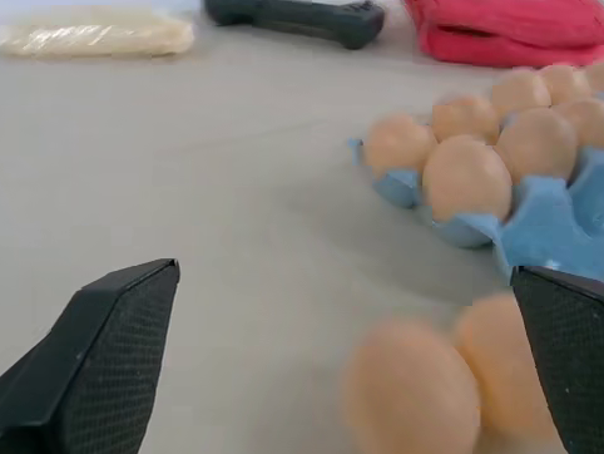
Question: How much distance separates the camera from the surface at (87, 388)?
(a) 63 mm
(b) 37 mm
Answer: (a) 63 mm

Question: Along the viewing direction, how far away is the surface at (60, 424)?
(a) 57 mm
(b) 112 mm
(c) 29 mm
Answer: (a) 57 mm

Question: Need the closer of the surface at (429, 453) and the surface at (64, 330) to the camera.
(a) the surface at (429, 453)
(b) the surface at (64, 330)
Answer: (b) the surface at (64, 330)

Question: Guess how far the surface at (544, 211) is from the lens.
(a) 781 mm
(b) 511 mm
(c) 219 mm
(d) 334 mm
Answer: (c) 219 mm

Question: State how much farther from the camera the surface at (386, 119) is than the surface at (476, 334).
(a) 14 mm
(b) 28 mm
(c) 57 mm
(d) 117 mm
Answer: (d) 117 mm

